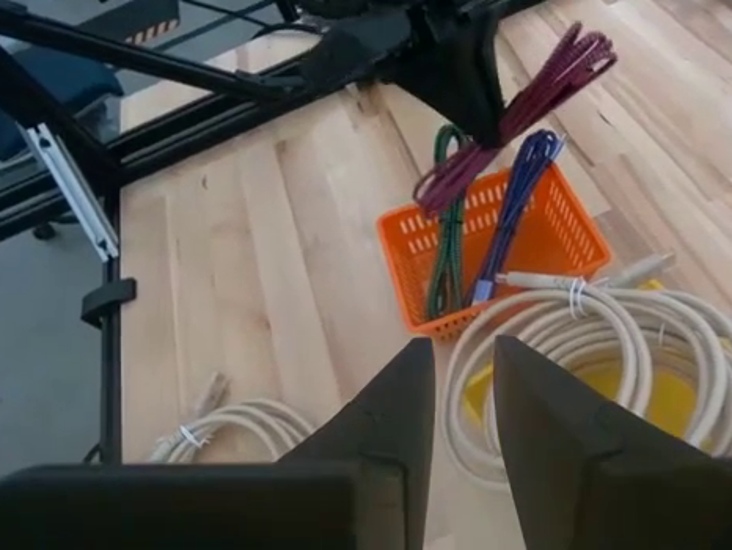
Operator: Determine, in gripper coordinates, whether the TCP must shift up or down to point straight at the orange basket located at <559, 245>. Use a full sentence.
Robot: To aim directly at the orange basket located at <559, 245>, the end effector must shift, in its own frame, down.
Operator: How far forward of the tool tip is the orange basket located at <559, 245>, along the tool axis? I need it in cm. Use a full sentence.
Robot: The remaining forward travel before the fingers are even with the orange basket located at <559, 245> is 31.2 cm.
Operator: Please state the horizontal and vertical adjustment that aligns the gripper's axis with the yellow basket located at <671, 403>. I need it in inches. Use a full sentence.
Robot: In the gripper frame, pointing the fingers straight at the yellow basket located at <671, 403> calls for a shift of 6.0 in right and 5.4 in down.
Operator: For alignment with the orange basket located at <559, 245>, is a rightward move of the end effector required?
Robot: yes
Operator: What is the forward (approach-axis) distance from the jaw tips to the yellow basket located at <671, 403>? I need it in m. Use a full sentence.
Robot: Along the tool axis, the yellow basket located at <671, 403> sits beyond the tool tip by 0.180 m.
